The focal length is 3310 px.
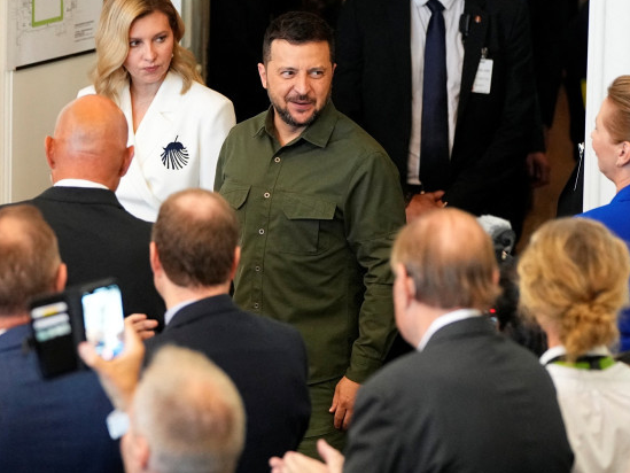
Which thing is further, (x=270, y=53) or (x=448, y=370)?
(x=270, y=53)

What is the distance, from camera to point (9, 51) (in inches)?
425

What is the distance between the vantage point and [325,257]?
936 cm

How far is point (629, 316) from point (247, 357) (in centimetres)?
149

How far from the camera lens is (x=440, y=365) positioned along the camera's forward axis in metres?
5.81

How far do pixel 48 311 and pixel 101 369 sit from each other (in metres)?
0.14

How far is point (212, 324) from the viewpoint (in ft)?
21.7

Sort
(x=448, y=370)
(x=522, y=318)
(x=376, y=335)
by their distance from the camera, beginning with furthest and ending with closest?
(x=376, y=335) > (x=522, y=318) > (x=448, y=370)

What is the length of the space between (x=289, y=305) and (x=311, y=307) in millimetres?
66

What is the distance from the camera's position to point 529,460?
5.78 metres

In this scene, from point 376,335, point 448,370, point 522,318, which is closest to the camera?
point 448,370

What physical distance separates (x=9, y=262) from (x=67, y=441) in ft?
1.52

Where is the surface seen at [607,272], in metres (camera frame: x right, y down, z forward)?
(0.56, 0.07, 6.31)

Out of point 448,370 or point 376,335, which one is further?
point 376,335

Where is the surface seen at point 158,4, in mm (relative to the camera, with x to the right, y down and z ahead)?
(-477, -710, 10108)

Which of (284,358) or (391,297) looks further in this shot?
(391,297)

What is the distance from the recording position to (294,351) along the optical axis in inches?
265

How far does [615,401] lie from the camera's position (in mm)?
6388

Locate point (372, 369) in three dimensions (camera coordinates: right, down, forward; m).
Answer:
(0.16, 0.37, 9.18)

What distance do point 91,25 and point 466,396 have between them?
5.98m

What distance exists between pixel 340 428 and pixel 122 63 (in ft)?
4.60

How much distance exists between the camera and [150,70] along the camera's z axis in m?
10.1

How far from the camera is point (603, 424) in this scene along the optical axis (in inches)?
251
